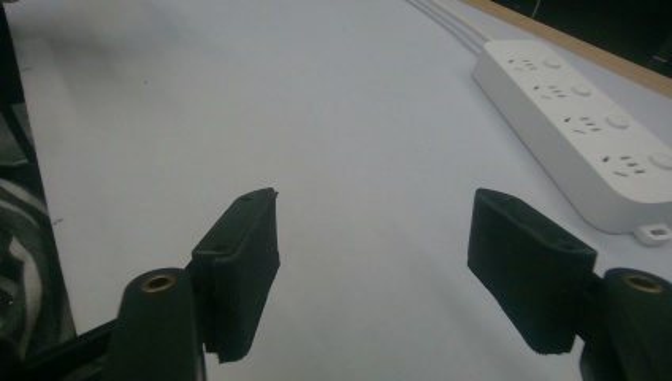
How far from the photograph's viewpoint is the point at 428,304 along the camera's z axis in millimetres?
182

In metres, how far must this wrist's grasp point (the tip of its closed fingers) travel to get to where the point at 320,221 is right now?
0.103

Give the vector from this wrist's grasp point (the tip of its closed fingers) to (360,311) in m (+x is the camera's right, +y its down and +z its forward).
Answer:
(0.004, 0.056, 0.064)

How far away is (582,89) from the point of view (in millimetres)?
270

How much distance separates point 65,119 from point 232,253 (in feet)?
0.891

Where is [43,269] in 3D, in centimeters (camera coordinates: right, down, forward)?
(-18.4, 5.0, 21.6)

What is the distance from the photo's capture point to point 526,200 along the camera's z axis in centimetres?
23.6

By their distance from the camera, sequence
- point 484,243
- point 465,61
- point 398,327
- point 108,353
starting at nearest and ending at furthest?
1. point 108,353
2. point 484,243
3. point 398,327
4. point 465,61

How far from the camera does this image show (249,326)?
76 mm

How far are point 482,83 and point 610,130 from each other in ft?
0.374

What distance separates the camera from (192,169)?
9.22 inches

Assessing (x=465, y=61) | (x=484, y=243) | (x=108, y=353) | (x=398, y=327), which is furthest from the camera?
(x=465, y=61)

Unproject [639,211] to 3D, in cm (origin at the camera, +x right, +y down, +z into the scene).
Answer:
(18.0, 1.3, 20.2)

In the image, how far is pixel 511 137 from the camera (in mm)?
279

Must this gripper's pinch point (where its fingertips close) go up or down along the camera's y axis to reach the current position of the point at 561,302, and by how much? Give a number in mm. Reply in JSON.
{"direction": "down", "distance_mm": 17}

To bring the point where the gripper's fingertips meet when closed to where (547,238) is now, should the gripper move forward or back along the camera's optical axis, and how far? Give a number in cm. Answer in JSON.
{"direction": "back", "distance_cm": 3.7}

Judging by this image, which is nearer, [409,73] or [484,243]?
[484,243]

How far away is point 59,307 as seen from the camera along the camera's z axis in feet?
0.651

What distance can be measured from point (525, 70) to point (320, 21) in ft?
0.765

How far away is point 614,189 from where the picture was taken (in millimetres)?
202

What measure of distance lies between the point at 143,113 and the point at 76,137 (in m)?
0.048

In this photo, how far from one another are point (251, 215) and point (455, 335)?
0.136m

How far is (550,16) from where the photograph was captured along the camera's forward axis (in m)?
1.507

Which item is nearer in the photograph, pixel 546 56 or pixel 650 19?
pixel 546 56

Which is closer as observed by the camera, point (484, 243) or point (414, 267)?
point (484, 243)

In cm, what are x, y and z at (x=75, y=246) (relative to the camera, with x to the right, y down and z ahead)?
(-14.4, 3.1, 18.9)

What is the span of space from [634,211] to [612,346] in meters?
0.194
